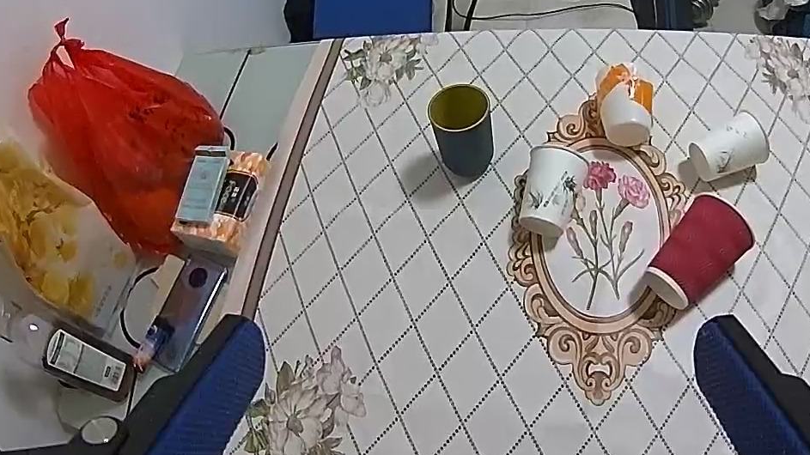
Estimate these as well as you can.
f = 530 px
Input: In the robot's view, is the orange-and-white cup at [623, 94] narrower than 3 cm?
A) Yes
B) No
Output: B
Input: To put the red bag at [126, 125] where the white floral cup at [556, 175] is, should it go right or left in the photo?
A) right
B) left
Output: A
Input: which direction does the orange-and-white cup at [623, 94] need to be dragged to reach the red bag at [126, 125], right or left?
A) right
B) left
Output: B
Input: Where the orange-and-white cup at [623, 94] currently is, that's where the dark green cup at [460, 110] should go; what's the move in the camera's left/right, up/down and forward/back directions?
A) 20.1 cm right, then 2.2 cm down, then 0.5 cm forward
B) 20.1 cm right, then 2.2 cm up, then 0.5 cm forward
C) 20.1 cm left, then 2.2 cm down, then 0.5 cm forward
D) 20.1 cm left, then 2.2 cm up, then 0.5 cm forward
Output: B
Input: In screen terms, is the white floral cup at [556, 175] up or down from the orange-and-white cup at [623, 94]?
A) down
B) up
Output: A
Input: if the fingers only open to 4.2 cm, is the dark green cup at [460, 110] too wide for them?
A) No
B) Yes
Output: B
